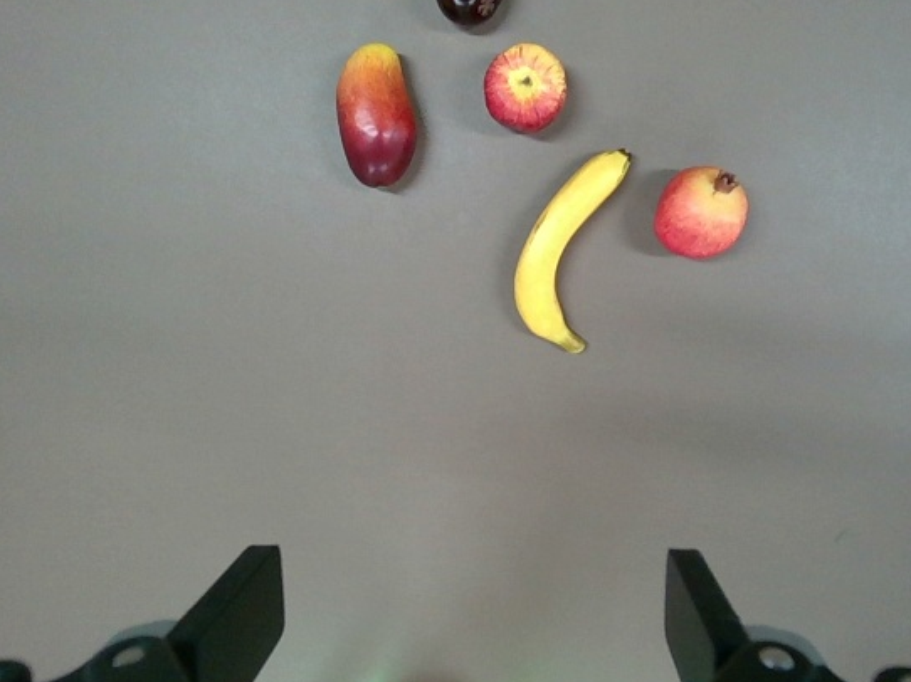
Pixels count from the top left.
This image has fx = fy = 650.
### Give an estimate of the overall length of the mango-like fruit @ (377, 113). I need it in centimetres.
11.8 centimetres

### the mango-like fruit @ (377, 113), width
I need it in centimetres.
6.7 centimetres

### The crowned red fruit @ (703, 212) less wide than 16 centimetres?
yep

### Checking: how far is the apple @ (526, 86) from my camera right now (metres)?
0.534 metres

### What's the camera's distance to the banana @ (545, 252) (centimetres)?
58.6 centimetres

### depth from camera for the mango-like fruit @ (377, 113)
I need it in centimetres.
55.4 centimetres

